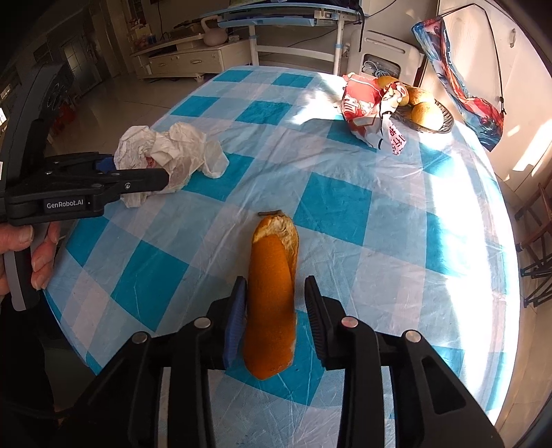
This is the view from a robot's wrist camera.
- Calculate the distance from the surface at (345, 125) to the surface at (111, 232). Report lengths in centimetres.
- Approx. 27.4 centimetres.
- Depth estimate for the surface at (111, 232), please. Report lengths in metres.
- Approx. 0.157 metres.
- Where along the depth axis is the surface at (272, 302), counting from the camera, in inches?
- Approx. 4.3 inches.
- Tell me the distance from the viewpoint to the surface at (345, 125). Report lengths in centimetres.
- Approx. 21.6 centimetres.
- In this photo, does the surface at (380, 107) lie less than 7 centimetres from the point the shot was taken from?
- No.
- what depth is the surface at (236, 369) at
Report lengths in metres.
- Approx. 0.108 metres.
